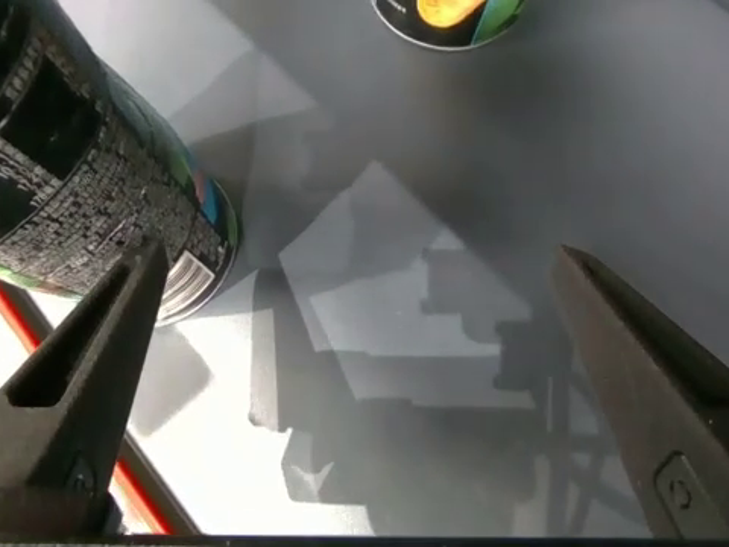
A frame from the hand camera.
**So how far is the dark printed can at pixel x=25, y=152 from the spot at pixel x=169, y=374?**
about 4.4 in

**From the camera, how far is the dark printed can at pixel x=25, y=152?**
about 3.3 in

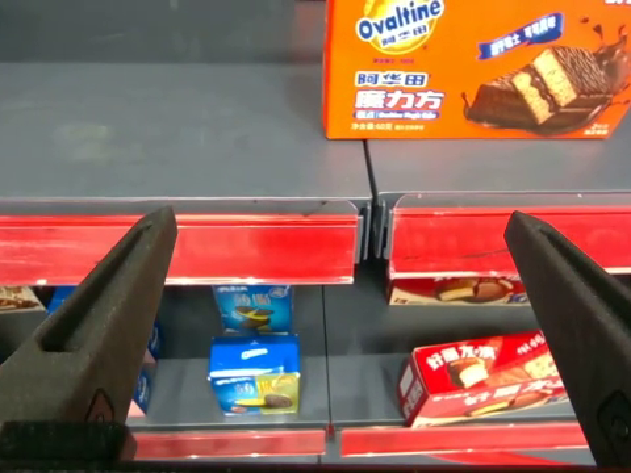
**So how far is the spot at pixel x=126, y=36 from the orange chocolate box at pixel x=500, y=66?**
about 10.6 in

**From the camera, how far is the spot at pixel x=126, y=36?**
about 12.7 in

